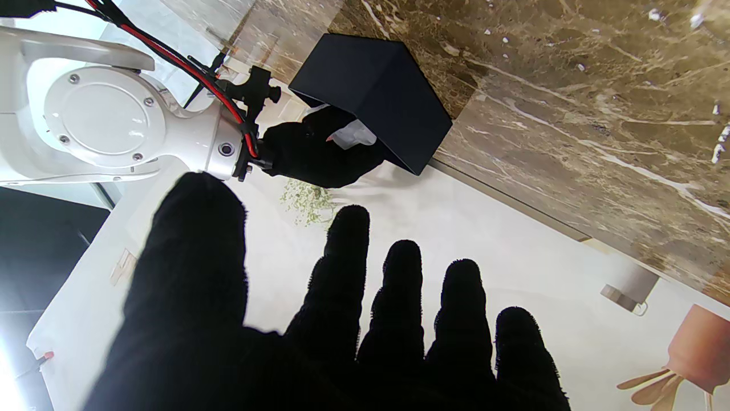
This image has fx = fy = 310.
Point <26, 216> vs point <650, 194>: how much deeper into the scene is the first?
The extra depth of point <26, 216> over point <650, 194> is 239.6 centimetres.

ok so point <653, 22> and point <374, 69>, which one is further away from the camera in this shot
Between point <374, 69> and point <653, 22>, the one that lies farther from the camera is point <374, 69>.

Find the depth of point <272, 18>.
Point <272, 18> lies at roughly 40.0 centimetres from the camera.

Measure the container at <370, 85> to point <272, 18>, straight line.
In the real scene, the container at <370, 85> and point <272, 18> are separated by 22.9 centimetres, point to point.

